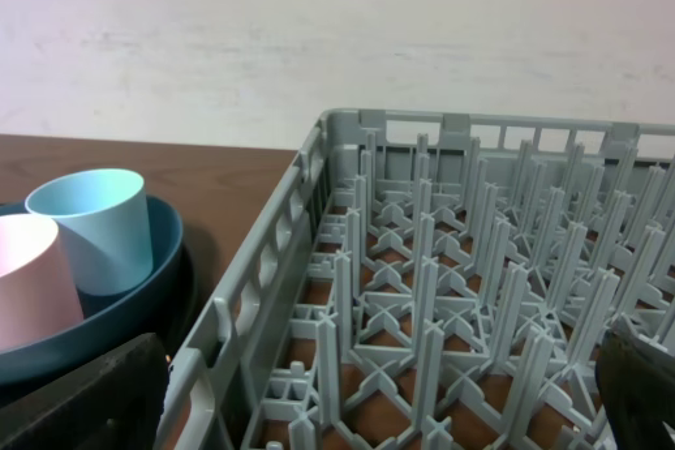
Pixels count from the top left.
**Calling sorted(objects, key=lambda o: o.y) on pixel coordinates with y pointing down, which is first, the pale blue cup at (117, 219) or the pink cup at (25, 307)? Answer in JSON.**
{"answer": "the pale blue cup"}

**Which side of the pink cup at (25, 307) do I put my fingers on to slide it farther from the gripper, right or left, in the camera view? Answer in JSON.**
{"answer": "right"}

